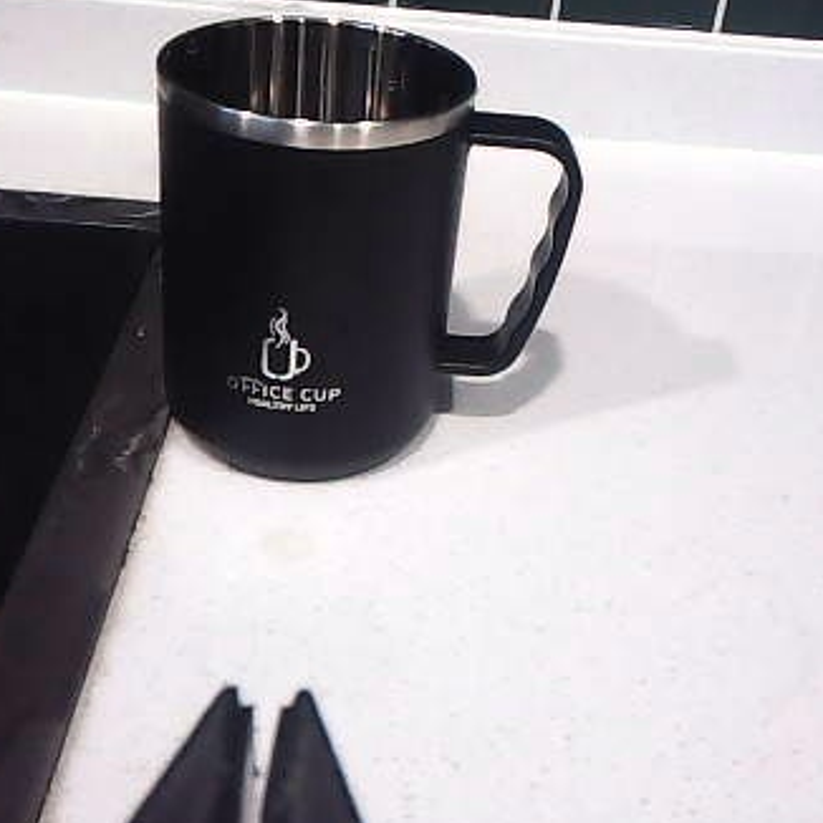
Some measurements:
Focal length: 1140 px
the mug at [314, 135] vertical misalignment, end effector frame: down by 1 inch
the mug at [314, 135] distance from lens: 11 inches
